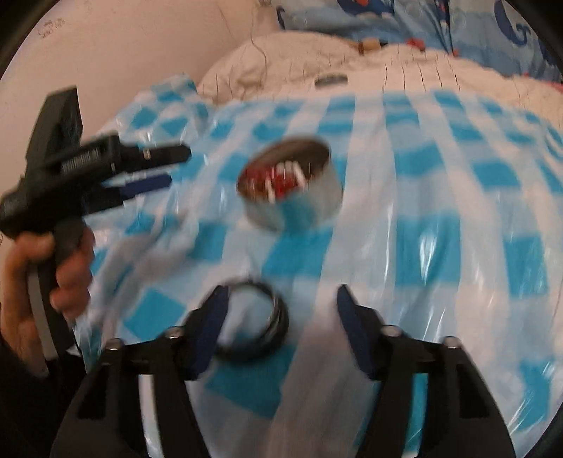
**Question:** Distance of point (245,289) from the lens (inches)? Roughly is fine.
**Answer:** 7 in

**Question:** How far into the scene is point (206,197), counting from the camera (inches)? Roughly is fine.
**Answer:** 10 in

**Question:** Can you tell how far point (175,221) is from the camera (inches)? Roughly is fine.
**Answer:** 11 in

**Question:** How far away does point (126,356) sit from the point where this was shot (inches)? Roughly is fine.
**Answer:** 2 in

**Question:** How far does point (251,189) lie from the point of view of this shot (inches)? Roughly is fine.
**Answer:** 9 in

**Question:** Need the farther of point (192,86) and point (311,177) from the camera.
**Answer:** point (192,86)

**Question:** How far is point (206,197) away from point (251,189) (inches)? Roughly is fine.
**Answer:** 3 in

